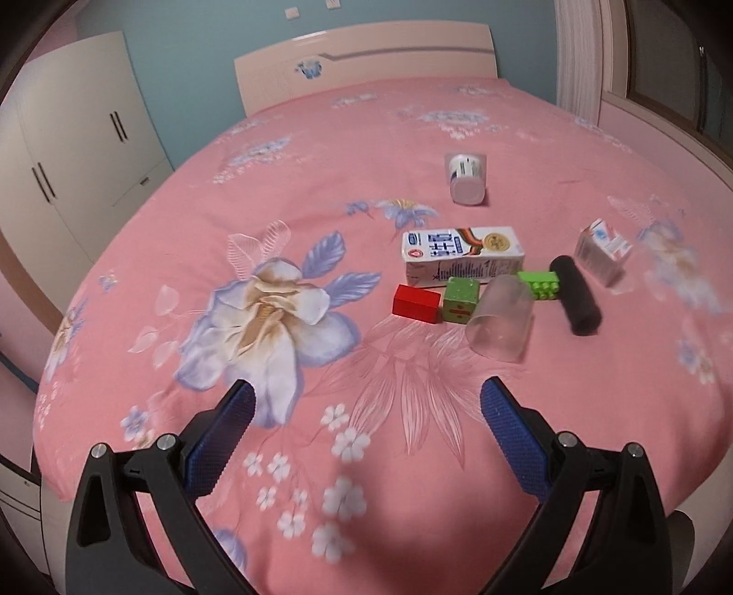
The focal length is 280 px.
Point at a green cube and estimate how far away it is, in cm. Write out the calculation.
Location: (462, 292)
Endpoints: (457, 322), (464, 278)
Size in the image = √((464 − 457)² + (322 − 278)²) = 45 px
Actual size ≈ 4.0 cm
Depth = focal length × actual size ÷ size in the image = 280 × 4.0 ÷ 45 = 24.9 cm
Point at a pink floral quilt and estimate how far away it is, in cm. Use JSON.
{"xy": [370, 476], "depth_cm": 16.3}
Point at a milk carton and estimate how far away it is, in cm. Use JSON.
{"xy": [474, 252], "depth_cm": 25.3}
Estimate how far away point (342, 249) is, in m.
0.323
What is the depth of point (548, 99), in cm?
137.1
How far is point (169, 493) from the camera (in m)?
0.044
